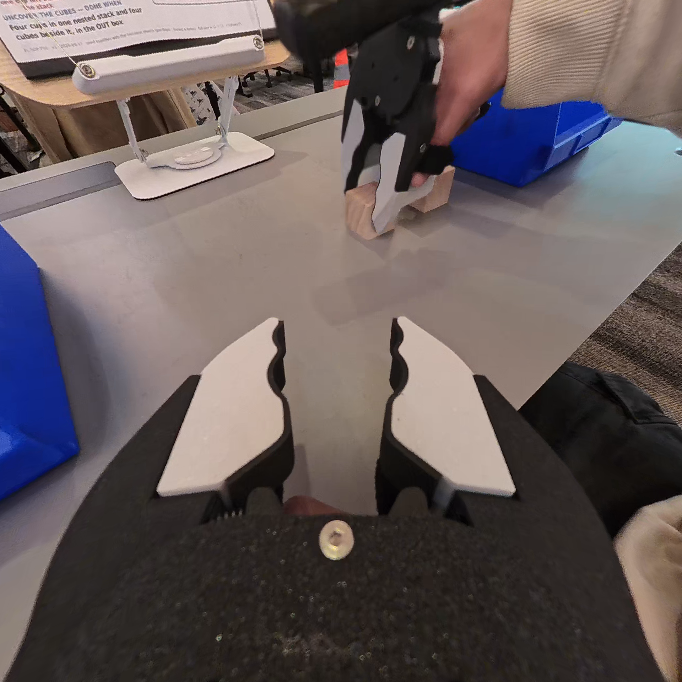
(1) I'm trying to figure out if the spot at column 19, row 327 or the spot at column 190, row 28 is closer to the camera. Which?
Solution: the spot at column 19, row 327
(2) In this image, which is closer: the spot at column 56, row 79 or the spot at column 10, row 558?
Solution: the spot at column 10, row 558
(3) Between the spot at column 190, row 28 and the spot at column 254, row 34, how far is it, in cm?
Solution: approximately 7.5 cm
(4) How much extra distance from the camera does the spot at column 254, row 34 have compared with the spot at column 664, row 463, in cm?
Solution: approximately 7.1 cm
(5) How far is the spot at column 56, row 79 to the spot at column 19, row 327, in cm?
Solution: approximately 26.9 cm
